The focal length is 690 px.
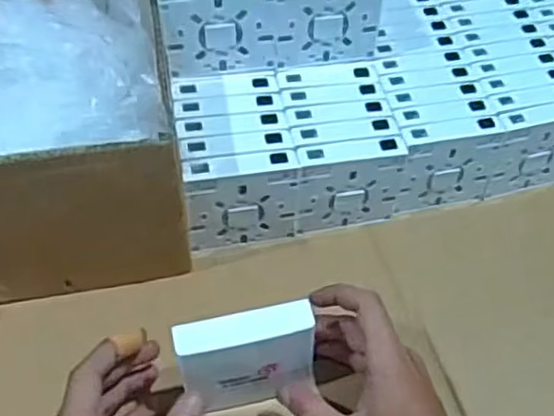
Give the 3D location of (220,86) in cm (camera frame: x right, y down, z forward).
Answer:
(-4.5, -9.8, 56.5)

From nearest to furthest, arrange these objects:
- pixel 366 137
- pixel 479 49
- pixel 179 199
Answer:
pixel 179 199, pixel 366 137, pixel 479 49

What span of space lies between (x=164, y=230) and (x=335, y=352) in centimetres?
15.0

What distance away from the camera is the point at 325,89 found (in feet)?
1.863

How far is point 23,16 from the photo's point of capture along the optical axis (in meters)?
0.616

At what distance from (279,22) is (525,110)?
0.702ft

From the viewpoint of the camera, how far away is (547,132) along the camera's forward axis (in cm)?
56.2

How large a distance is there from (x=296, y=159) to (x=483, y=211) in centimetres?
20.0

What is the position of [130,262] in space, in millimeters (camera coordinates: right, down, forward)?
(-107, 40, 518)

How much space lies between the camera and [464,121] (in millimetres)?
551

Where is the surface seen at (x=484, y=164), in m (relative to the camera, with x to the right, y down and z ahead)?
(0.175, -0.037, 0.570)

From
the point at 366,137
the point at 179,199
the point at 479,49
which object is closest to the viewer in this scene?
the point at 179,199

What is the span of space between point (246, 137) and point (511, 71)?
24.4cm

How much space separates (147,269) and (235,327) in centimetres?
12.4

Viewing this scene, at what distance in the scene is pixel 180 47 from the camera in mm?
545

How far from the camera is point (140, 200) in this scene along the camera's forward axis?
0.477 metres

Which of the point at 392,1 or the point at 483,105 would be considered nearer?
the point at 483,105

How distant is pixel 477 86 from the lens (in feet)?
1.893

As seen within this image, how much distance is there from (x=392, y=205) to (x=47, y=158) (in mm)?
283

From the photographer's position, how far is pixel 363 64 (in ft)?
1.924

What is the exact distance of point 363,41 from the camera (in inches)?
22.60

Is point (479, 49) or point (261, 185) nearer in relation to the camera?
point (261, 185)

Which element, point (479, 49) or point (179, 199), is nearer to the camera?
point (179, 199)
